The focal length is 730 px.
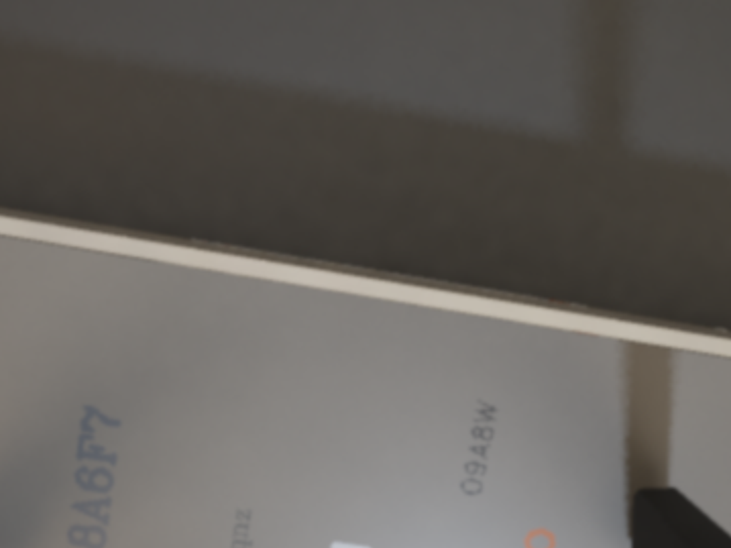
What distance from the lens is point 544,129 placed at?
124 millimetres

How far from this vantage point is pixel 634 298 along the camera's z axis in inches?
5.10

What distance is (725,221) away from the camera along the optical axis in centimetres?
12.6

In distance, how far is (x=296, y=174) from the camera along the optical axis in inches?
4.98

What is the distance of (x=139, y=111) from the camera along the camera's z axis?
12.5 centimetres

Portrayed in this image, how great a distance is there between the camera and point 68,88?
12.4cm

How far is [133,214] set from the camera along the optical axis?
0.129 m

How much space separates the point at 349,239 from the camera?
0.422 feet

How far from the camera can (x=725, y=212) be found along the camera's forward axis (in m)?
0.126
